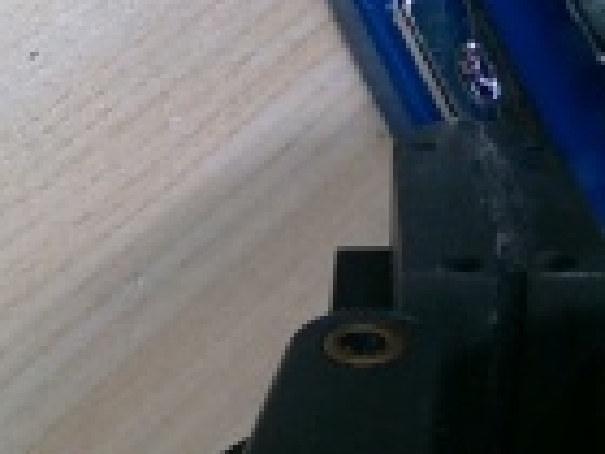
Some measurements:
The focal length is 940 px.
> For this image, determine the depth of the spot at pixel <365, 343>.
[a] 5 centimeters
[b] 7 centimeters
b
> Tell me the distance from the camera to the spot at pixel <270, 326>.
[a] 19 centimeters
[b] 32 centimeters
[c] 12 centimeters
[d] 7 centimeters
c
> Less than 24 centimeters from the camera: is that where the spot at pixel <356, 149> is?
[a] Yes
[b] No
a
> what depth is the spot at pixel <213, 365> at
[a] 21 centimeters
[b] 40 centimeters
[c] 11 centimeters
c
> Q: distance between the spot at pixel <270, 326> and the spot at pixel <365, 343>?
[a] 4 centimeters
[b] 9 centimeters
a
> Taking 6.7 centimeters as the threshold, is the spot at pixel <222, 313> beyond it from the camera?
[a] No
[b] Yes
b
